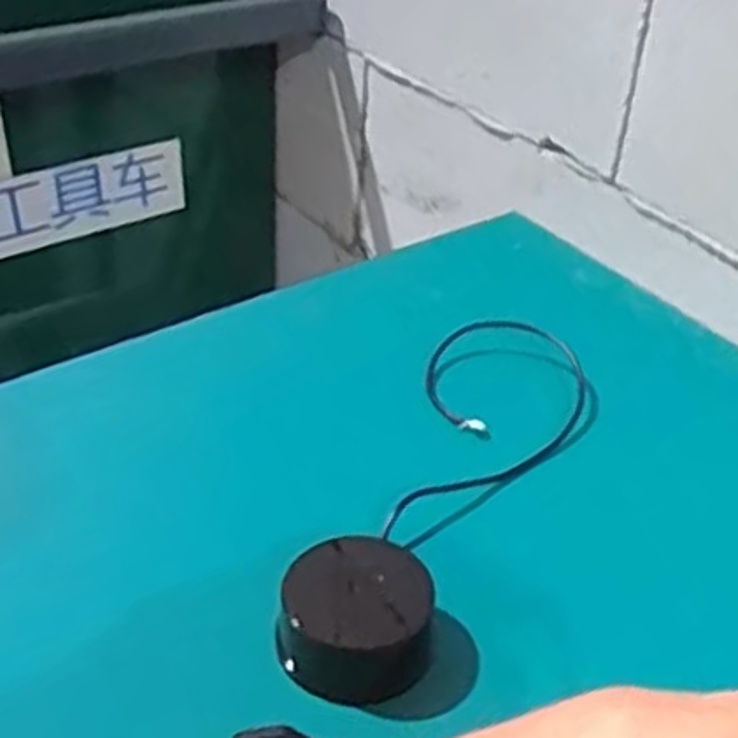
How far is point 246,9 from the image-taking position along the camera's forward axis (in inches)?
35.48

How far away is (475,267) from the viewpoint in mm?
757

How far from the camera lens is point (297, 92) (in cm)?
102.6

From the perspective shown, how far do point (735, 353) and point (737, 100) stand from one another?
0.540 feet

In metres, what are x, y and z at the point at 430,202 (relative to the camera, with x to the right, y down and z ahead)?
(0.055, -0.145, 0.915)

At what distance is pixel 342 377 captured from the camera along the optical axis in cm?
66.3

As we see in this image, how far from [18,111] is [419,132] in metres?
0.326

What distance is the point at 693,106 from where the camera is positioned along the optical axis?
2.196 feet

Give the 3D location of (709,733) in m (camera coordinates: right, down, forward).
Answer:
(0.067, 0.071, 0.196)

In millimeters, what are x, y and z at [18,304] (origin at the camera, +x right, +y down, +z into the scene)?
(-411, -75, 1268)

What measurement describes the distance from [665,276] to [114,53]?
1.548 ft

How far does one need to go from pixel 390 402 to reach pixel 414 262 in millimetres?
133

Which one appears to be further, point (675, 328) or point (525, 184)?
point (525, 184)

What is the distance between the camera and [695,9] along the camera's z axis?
64.5 cm

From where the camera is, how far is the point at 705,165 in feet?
2.225

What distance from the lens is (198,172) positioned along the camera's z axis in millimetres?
1133

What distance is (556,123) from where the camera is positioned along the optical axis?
2.509 feet

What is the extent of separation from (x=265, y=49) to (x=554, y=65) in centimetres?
31.3

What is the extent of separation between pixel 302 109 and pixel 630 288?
435 millimetres
